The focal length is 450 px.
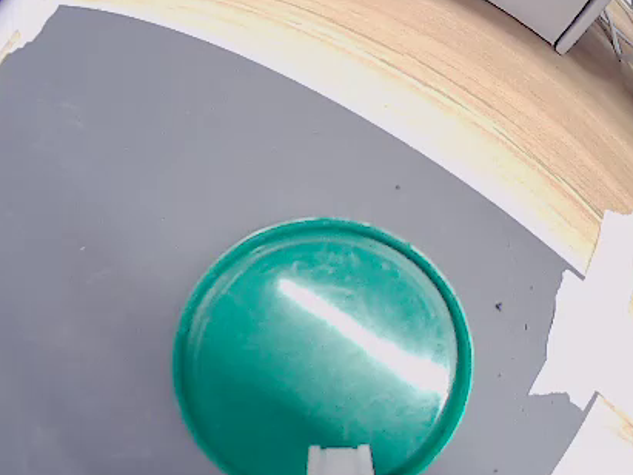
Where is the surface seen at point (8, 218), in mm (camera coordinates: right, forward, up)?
(-138, 134, 12)

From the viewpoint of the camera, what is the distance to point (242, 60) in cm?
14.3

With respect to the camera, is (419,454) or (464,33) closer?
(419,454)

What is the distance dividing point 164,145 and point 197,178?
1.9 centimetres

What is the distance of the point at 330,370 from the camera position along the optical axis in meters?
0.12

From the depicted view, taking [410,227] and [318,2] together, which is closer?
[410,227]

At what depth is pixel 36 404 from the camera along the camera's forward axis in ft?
0.39

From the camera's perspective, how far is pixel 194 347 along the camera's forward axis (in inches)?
4.69

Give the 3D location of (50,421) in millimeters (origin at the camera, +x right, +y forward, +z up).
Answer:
(-107, 116, -69)

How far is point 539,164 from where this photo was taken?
133 mm

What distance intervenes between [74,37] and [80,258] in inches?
4.99

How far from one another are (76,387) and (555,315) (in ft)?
0.55

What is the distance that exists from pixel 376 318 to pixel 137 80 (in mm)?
124

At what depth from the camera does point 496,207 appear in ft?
0.43

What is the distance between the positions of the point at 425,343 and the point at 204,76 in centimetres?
11.7

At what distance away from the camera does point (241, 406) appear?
0.12 m

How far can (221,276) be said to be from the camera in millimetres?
123

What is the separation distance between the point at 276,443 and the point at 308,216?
68 mm

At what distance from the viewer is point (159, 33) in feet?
0.49

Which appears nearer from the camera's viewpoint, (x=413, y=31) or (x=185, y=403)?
(x=185, y=403)

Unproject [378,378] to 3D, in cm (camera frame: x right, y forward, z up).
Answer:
(1.7, 11.7, -3.9)
